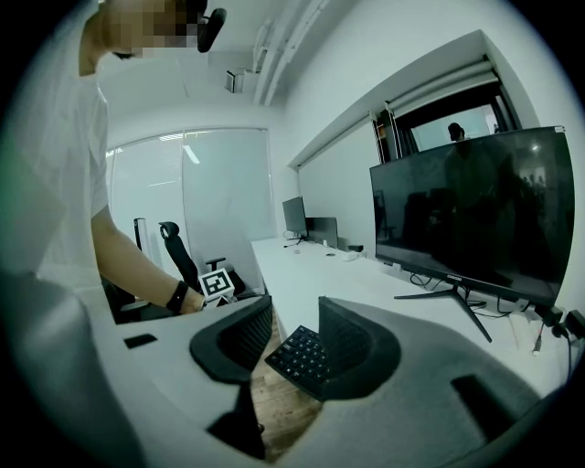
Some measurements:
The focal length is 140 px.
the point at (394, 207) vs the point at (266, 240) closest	point at (394, 207)
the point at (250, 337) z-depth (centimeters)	7.5
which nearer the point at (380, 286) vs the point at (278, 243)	point at (380, 286)
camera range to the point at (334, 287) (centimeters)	53.2
